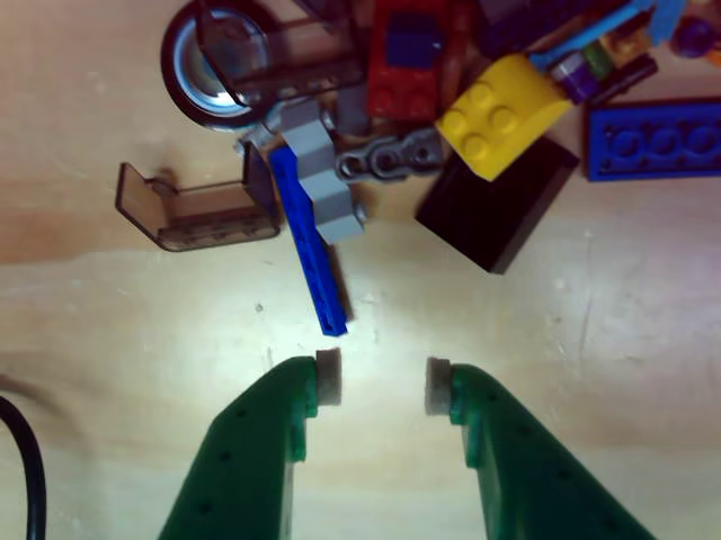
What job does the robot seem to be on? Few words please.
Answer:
Picking up or sorting small parts
How far is the black flat tile at pixel 497,201 from me, looking through this camera?
Answer:
~14.0cm.
How far is point 363,294 from me, looking through this camera?
Answer:
~16.6cm.
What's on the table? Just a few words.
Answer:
Toy bricks, clear brown pieces, a wheel
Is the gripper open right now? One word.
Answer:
Yes
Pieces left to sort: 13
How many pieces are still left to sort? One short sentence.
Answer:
There are 13 pieces left to sort.
